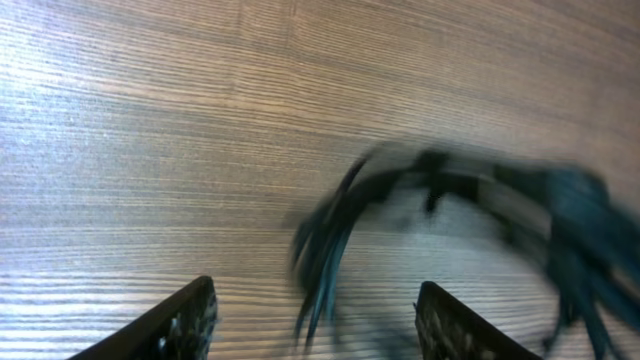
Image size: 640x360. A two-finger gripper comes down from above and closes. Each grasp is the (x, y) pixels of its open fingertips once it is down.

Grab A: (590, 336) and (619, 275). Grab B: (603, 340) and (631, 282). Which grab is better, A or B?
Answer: A

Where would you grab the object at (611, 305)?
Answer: [[582, 329], [613, 269]]

